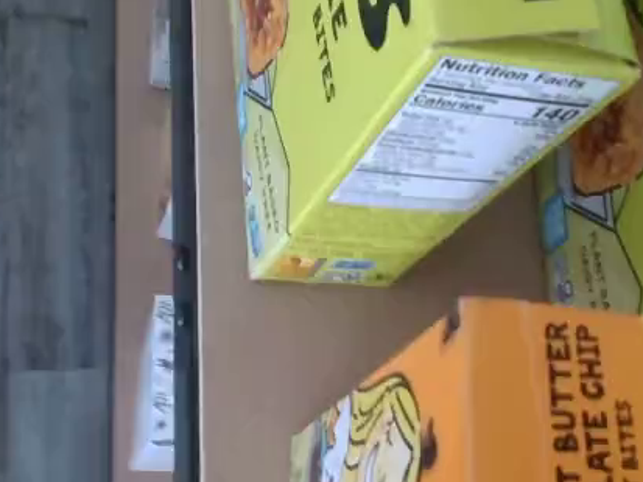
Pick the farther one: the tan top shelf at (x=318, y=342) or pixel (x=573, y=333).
The tan top shelf at (x=318, y=342) is further away.
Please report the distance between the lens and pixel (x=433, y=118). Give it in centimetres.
I'd say 20.6cm.
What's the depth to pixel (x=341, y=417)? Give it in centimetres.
23.5cm.
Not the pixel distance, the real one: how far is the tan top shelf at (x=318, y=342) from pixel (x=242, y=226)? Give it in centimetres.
approx 4.7cm
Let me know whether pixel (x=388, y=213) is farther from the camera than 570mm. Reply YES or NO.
NO
